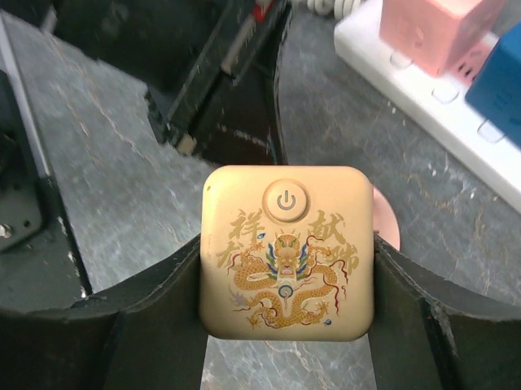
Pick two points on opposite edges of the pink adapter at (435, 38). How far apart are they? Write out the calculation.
Physical size ≈ 6.9 cm
Edge pixels: (381, 38), (482, 38)
Size in pixels = 482 - 381 = 101 px
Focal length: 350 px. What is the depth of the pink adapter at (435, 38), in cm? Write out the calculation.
Distance from the camera = focal length * physical size / size in pixels = 350 * 6.9 / 101 = 23.9 cm
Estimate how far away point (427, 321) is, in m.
0.074
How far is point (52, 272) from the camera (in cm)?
30.1
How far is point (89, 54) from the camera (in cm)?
15.5
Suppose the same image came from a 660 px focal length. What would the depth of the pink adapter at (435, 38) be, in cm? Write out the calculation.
Distance from the camera = focal length * physical size / size in pixels = 660 * 6.9 / 101 = 45.1 cm
